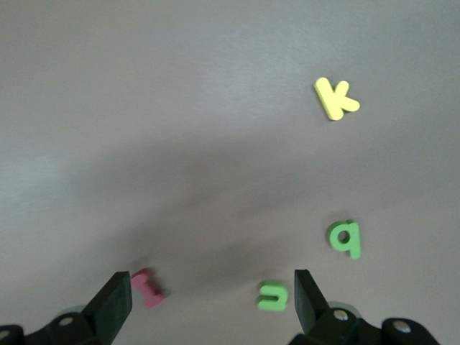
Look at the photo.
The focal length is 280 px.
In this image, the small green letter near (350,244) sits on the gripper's right.
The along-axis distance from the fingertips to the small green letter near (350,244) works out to 6.2 centimetres.
